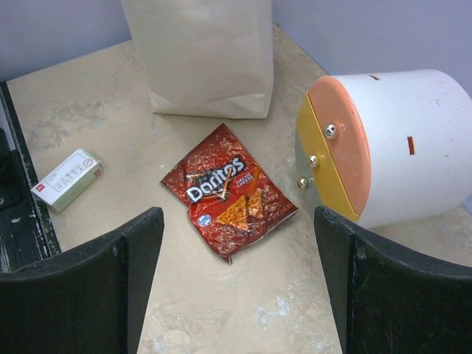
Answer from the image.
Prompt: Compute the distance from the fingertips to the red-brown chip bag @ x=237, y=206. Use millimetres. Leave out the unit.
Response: 385

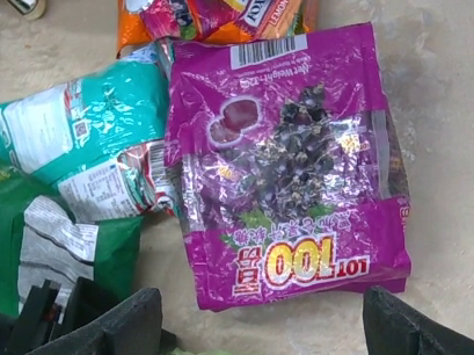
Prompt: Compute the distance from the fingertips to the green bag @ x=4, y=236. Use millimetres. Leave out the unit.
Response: 245

